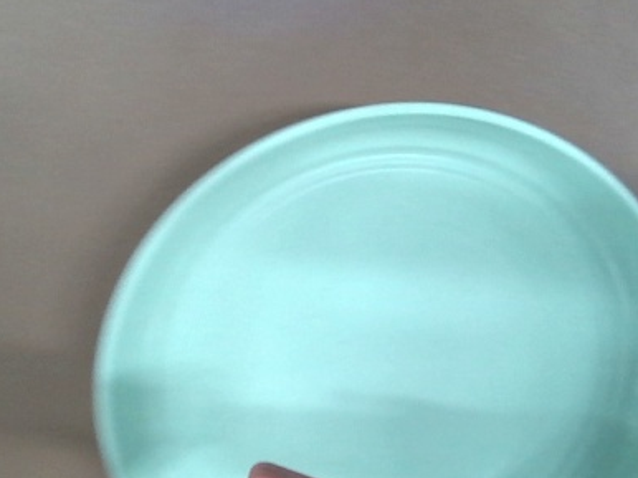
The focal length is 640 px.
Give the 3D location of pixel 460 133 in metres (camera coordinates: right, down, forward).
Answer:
(0.043, -0.032, 0.198)

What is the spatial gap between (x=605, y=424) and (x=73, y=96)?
21.6cm

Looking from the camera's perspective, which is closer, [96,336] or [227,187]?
[227,187]

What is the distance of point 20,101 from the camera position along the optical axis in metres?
0.21

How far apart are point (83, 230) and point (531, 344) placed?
16.1 cm

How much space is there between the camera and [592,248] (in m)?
0.21

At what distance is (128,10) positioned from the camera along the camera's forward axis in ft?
0.66

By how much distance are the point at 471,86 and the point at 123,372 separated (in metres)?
0.14

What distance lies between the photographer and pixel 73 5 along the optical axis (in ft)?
0.66

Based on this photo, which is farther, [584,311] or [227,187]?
[584,311]

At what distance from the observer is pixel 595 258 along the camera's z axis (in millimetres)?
214

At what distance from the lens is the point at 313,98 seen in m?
0.21

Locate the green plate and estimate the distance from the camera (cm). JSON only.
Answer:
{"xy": [437, 320], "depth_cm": 22.4}

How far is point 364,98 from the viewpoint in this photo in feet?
0.69

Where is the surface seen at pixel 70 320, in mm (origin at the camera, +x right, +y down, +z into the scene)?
(-86, 28, 223)

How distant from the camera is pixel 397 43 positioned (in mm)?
207

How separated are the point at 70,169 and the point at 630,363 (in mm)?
202
